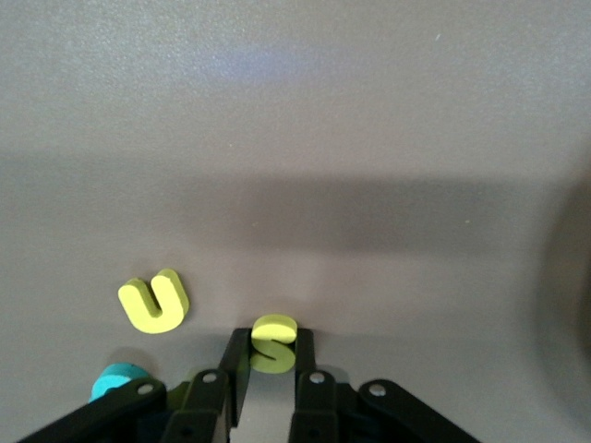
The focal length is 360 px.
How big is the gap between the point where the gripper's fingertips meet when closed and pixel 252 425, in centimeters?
3.8

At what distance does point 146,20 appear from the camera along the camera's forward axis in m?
0.124

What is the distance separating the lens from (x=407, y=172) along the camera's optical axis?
13.8 cm

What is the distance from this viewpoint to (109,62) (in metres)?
0.128

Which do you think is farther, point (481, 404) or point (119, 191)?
point (481, 404)

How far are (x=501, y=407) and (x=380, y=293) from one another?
0.084m

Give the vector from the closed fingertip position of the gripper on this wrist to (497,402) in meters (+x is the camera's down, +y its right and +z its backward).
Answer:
(0.024, 0.104, -0.001)

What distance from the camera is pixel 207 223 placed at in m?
0.143

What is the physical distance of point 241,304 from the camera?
0.499ft

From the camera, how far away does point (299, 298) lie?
0.497 feet

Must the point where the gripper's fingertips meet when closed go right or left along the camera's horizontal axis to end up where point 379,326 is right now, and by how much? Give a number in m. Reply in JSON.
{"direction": "right", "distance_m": 0.046}

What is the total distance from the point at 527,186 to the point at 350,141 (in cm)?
7.3

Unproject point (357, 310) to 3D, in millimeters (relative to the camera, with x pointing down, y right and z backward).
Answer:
(38, 26, -153)

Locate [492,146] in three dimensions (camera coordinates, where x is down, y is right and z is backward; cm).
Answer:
(-2.9, 7.4, -13.5)

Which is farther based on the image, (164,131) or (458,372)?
(458,372)

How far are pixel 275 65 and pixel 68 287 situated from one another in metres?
0.124

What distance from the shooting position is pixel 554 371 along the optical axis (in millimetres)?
160

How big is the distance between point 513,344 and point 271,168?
13.1 centimetres

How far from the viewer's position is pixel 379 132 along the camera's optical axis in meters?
0.134

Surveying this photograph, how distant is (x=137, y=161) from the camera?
0.448 feet

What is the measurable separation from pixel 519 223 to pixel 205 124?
13.0cm

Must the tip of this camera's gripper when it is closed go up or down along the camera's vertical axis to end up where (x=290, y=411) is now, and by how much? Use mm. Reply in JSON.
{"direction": "down", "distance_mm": 28}

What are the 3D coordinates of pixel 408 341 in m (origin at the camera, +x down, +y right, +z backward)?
(0.052, 0.049, -0.157)

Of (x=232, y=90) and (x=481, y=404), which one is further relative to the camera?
(x=481, y=404)

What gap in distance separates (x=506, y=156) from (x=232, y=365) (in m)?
0.130
